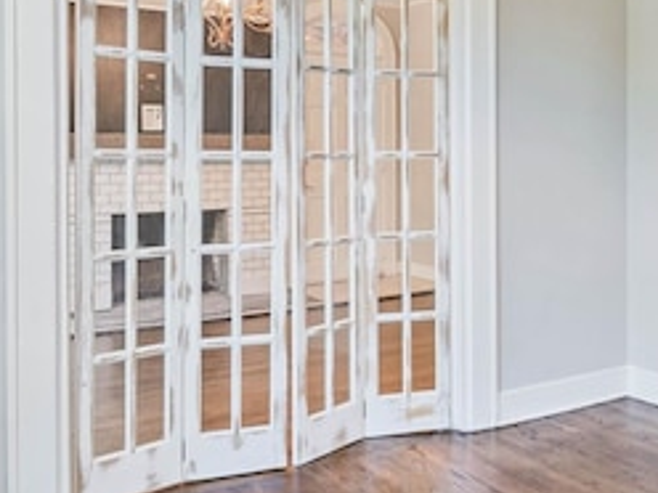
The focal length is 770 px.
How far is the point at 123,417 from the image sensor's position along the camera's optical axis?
3.03 meters

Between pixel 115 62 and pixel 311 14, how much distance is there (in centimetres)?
83

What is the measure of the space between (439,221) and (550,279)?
0.68 m

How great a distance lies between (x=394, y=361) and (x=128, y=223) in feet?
5.15

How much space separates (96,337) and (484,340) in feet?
5.48

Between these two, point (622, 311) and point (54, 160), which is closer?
point (54, 160)

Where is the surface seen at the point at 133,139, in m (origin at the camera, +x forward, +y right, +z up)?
(2.86, -0.68, 0.39)

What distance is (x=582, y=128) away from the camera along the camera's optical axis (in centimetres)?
375

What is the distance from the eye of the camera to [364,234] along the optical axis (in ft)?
11.2

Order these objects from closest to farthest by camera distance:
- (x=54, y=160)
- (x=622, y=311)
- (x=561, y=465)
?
(x=54, y=160)
(x=561, y=465)
(x=622, y=311)

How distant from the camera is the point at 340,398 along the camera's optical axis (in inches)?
138

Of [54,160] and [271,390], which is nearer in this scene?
[54,160]

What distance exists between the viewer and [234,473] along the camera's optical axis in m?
3.23

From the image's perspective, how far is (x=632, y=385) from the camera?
3980mm

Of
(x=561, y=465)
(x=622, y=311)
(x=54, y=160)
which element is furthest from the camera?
(x=622, y=311)

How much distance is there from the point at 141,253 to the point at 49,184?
455mm

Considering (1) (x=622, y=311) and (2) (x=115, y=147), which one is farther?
(1) (x=622, y=311)

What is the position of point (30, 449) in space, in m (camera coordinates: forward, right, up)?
(2.75, -0.95, -0.65)

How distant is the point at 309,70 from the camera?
127 inches

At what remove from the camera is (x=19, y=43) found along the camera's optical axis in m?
2.60

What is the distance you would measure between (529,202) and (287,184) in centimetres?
121

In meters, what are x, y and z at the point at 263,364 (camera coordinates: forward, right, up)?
(3.69, -0.27, -0.53)

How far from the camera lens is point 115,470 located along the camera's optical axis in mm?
2985
